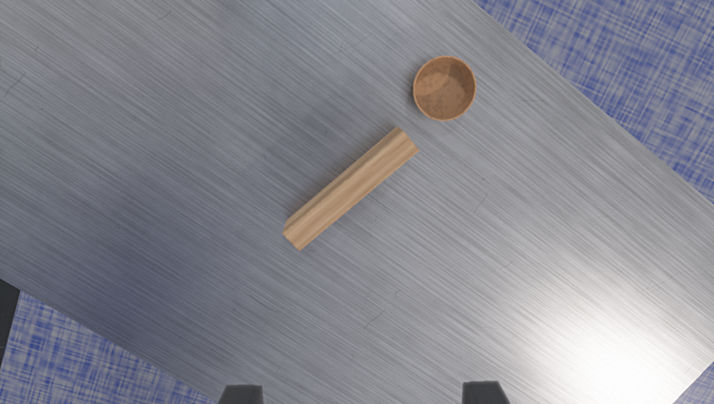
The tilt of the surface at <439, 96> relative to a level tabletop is 0 deg.
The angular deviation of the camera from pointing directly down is 15 deg.
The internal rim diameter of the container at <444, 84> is 3.6 cm.
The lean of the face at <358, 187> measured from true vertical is 90 deg.
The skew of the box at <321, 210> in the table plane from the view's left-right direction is 40 deg.
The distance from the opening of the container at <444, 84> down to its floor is 1.3 cm.
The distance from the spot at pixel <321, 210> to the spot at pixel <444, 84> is 11.0 cm.
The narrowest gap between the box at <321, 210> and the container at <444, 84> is 1.6 cm.
